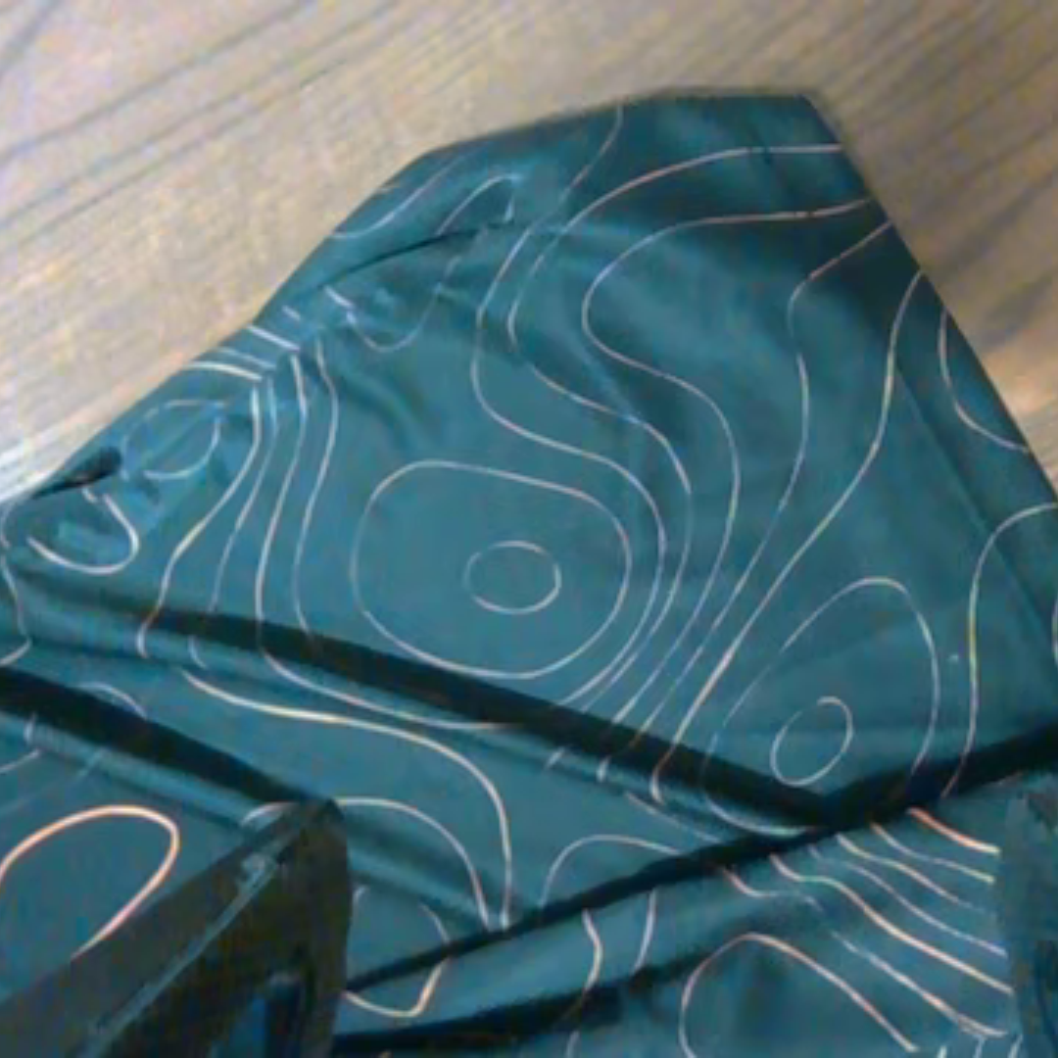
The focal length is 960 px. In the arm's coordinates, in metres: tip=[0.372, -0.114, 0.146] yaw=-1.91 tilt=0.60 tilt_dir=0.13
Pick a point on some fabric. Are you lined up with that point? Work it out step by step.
Fabric: pixel (568, 562)
Going straight down, the gripper lands at: (852, 722)
Error right in the picture ≈ -0.077 m
Error up in the picture ≈ 0.042 m
Picture right, in the arm's axes = (cos(yaw), sin(yaw)) = (cos(-1.91), sin(-1.91)) = (-0.333, -0.943)
Picture up, in the arm's axes = (-sin(yaw), cos(yaw)) = (0.943, -0.333)
Move = error right * picture right + error up * picture up = -0.077 * (-0.333, -0.943) + 0.042 * (0.943, -0.333) = (0.065, 0.059) m
New position = tip + move = (0.372, -0.114) + (0.065, 0.059) = (0.437, -0.055) m
Length of the move = sqrt(0.065^2 + 0.059^2) = 0.088 m
Lined up (within 0.02 m)? 0.088 >= 0.02, so no
